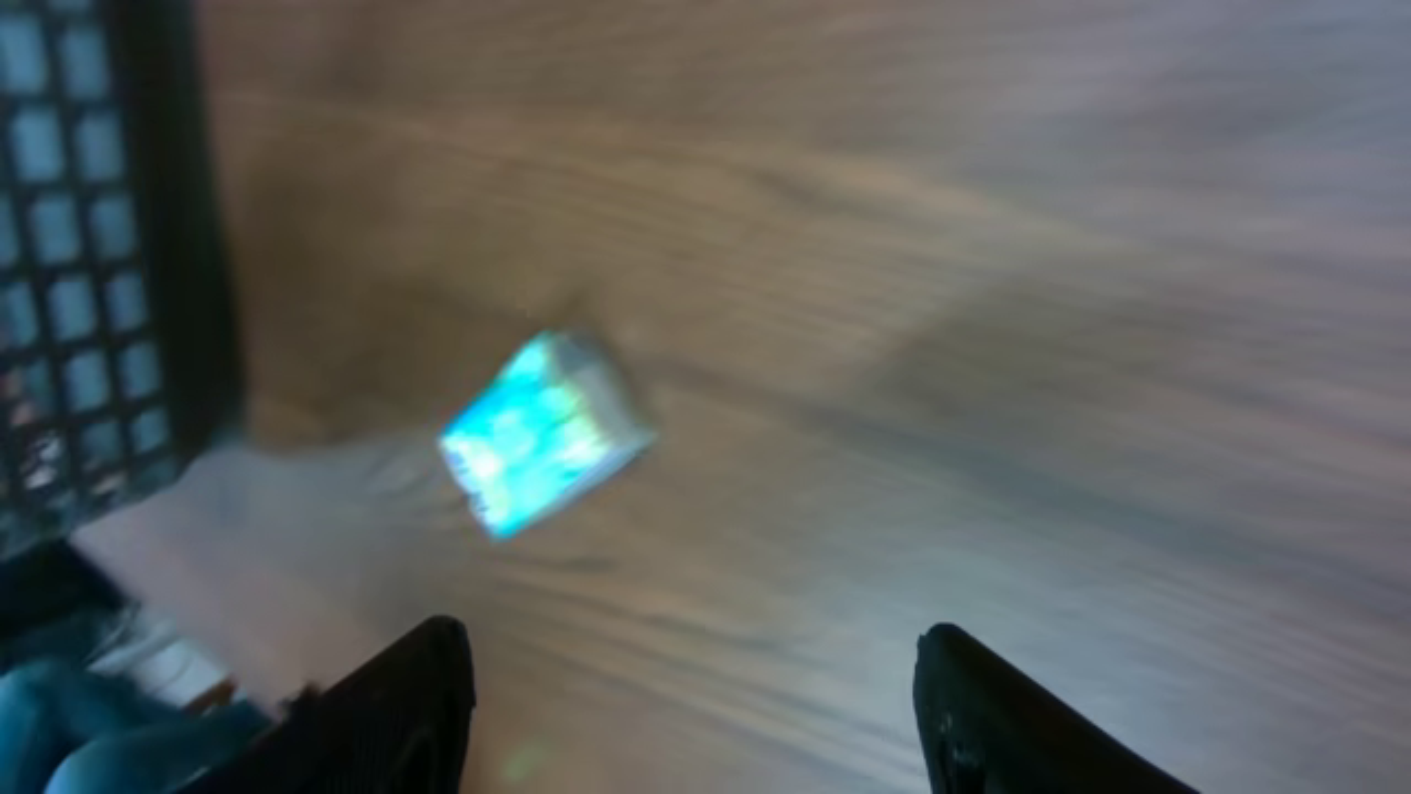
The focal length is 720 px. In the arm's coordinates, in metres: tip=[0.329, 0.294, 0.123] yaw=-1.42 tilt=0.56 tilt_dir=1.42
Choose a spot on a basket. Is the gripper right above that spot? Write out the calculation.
Basket: pixel (100, 243)
Spot straight below the gripper: (935, 414)
Error right in the picture ≈ -0.379 m
Error up in the picture ≈ 0.037 m
Picture right, in the arm's axes = (cos(yaw), sin(yaw)) = (cos(-1.42), sin(-1.42)) = (0.150, -0.989)
Picture up, in the arm's axes = (-sin(yaw), cos(yaw)) = (0.989, 0.150)
Move = error right × picture right + error up × picture up = -0.379 × (0.150, -0.989) + 0.037 × (0.989, 0.150) = (-0.020, 0.380) m
Target = tip + move = (0.329, 0.294) + (-0.020, 0.380) = (0.309, 0.674) m
Distance to move = √((-0.020)² + 0.380²) = 0.381 m
Lined up (within 0.02 m)? 0.381 ≥ 0.02, so no
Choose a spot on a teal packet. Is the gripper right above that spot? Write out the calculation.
Teal packet: pixel (545, 431)
Spot straight below the gripper: (935, 414)
Error right in the picture ≈ -0.123 m
Error up in the picture ≈ -0.020 m
Picture right, in the arm's axes = (cos(yaw), sin(yaw)) = (cos(-1.42), sin(-1.42)) = (0.150, -0.989)
Picture up, in the arm's axes = (-sin(yaw), cos(yaw)) = (0.989, 0.150)
Move = error right × picture right + error up × picture up = -0.123 × (0.150, -0.989) + (-0.020) × (0.989, 0.150) = (-0.038, 0.119) m
Target = tip + move = (0.329, 0.294) + (-0.038, 0.119) = (0.291, 0.413) m
Distance to move = √((-0.038)² + 0.119²) = 0.125 m
Lined up (within 0.02 m)? 0.125 ≥ 0.02, so no
